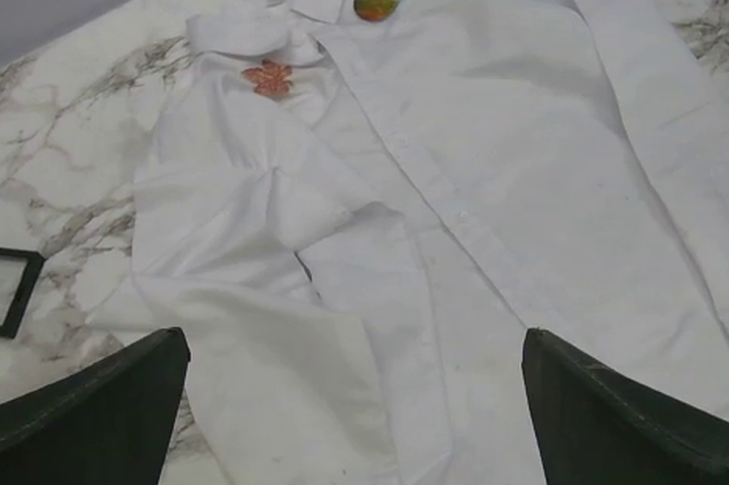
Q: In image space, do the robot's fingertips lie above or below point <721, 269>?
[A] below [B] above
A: A
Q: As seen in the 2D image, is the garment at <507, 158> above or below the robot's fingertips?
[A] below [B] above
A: B
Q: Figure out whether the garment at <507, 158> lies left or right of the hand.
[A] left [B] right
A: B
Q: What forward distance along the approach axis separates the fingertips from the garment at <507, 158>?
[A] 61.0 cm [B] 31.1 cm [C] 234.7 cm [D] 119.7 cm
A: B
